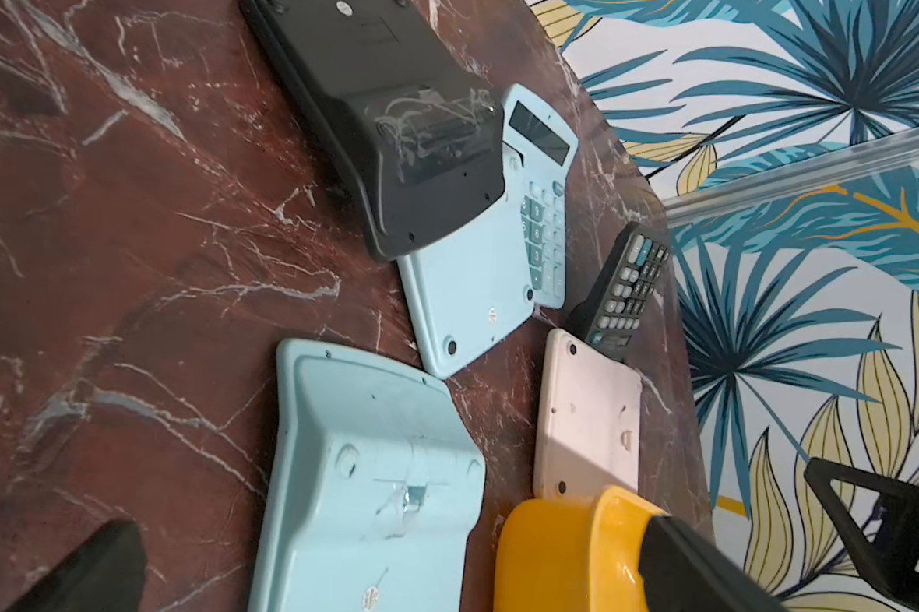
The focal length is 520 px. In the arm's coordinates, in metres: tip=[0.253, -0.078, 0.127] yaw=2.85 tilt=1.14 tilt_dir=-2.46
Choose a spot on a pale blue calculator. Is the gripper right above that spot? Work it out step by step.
Pale blue calculator: at (378, 467)
Where the gripper would land: (98, 509)
Offset right in the image ≈ 0.090 m
Offset up in the image ≈ 0.011 m
Image right, in the arm's axes = (cos(yaw), sin(yaw)) = (cos(2.85), sin(2.85)) = (-0.958, 0.287)
Image up, in the arm's axes = (-sin(yaw), cos(yaw)) = (-0.287, -0.958)
Move = offset right × image right + offset up × image up = 0.090 × (-0.958, 0.287) + 0.011 × (-0.287, -0.958) = (-0.089, 0.015) m
New position = tip + move = (0.253, -0.078) + (-0.089, 0.015) = (0.164, -0.063) m
Distance to move = √((-0.089)² + 0.015²) = 0.090 m
Lined up (within 0.02 m)? 0.090 ≥ 0.02, so no
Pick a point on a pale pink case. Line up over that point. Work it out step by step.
Pale pink case: at (591, 386)
Where the gripper would land: (98, 509)
Offset right in the image ≈ 0.342 m
Offset up in the image ≈ 0.067 m
Image right, in the arm's axes = (cos(yaw), sin(yaw)) = (cos(2.85), sin(2.85)) = (-0.958, 0.287)
Image up, in the arm's axes = (-sin(yaw), cos(yaw)) = (-0.287, -0.958)
Move = offset right × image right + offset up × image up = 0.342 × (-0.958, 0.287) + 0.067 × (-0.287, -0.958) = (-0.347, 0.034) m
New position = tip + move = (0.253, -0.078) + (-0.347, 0.034) = (-0.094, -0.044) m
Distance to move = √((-0.347)² + 0.034²) = 0.349 m
Lined up already (within 0.02 m)? 0.349 ≥ 0.02, so no
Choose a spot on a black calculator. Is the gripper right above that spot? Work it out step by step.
Black calculator: at (607, 318)
Where the gripper would land: (98, 509)
Offset right in the image ≈ 0.372 m
Offset up in the image ≈ 0.122 m
Image right, in the arm's axes = (cos(yaw), sin(yaw)) = (cos(2.85), sin(2.85)) = (-0.958, 0.287)
Image up, in the arm's axes = (-sin(yaw), cos(yaw)) = (-0.287, -0.958)
Move = offset right × image right + offset up × image up = 0.372 × (-0.958, 0.287) + 0.122 × (-0.287, -0.958) = (-0.391, -0.010) m
New position = tip + move = (0.253, -0.078) + (-0.391, -0.010) = (-0.138, -0.088) m
Distance to move = √((-0.391)² + (-0.010)²) = 0.391 m
Lined up (within 0.02 m)? 0.391 ≥ 0.02, so no
